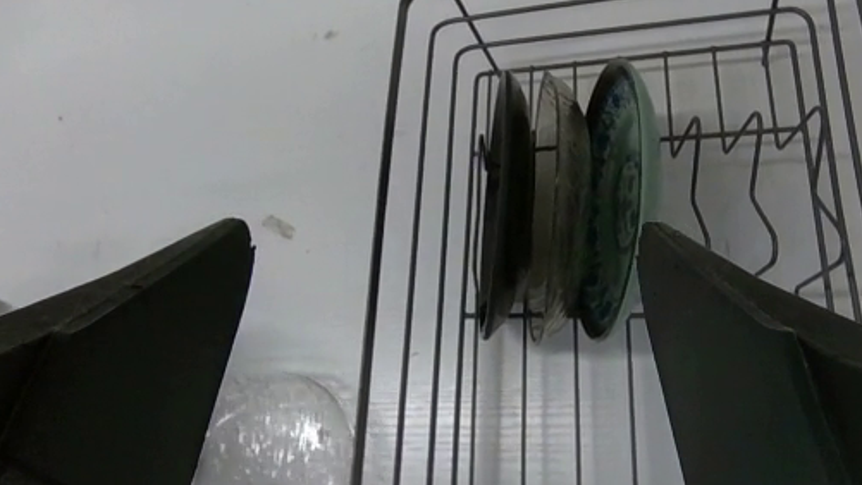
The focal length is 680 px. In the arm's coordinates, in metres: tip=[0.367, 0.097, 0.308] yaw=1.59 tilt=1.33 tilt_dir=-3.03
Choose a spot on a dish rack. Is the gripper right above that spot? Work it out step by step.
Dish rack: at (511, 451)
Where the gripper would land: (623, 380)
Gap right in the picture ≈ -0.069 m
Gap up in the picture ≈ -0.038 m
Picture right, in the arm's axes = (cos(yaw), sin(yaw)) = (cos(1.59), sin(1.59)) = (-0.019, 1.000)
Picture up, in the arm's axes = (-sin(yaw), cos(yaw)) = (-1.000, -0.019)
Move = gap right × picture right + gap up × picture up = -0.069 × (-0.019, 1.000) + (-0.038) × (-1.000, -0.019) = (0.039, -0.068) m
Goal = tip + move = (0.367, 0.097) + (0.039, -0.068) = (0.406, 0.029) m
Distance to move = √(0.039² + (-0.068)²) = 0.078 m
Lined up (within 0.02 m)? 0.078 ≥ 0.02, so no
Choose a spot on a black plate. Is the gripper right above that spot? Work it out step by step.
Black plate: at (508, 207)
Where the gripper would land: (623, 380)
Gap right in the picture ≈ -0.027 m
Gap up in the picture ≈ 0.063 m
Picture right, in the arm's axes = (cos(yaw), sin(yaw)) = (cos(1.59), sin(1.59)) = (-0.019, 1.000)
Picture up, in the arm's axes = (-sin(yaw), cos(yaw)) = (-1.000, -0.019)
Move = gap right × picture right + gap up × picture up = -0.027 × (-0.019, 1.000) + 0.063 × (-1.000, -0.019) = (-0.062, -0.028) m
Goal = tip + move = (0.367, 0.097) + (-0.062, -0.028) = (0.305, 0.069) m
Distance to move = √((-0.062)² + (-0.028)²) = 0.068 m
Lined up (within 0.02 m)? 0.068 ≥ 0.02, so no
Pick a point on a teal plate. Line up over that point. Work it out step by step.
Teal plate: at (621, 124)
Where the gripper would land: (623, 380)
Gap right in the picture ≈ 0.026 m
Gap up in the picture ≈ 0.106 m
Picture right, in the arm's axes = (cos(yaw), sin(yaw)) = (cos(1.59), sin(1.59)) = (-0.019, 1.000)
Picture up, in the arm's axes = (-sin(yaw), cos(yaw)) = (-1.000, -0.019)
Move = gap right × picture right + gap up × picture up = 0.026 × (-0.019, 1.000) + 0.106 × (-1.000, -0.019) = (-0.106, 0.024) m
Goal = tip + move = (0.367, 0.097) + (-0.106, 0.024) = (0.261, 0.121) m
Distance to move = √((-0.106)² + 0.024²) = 0.109 m
Already lined up (within 0.02 m)? 0.109 ≥ 0.02, so no
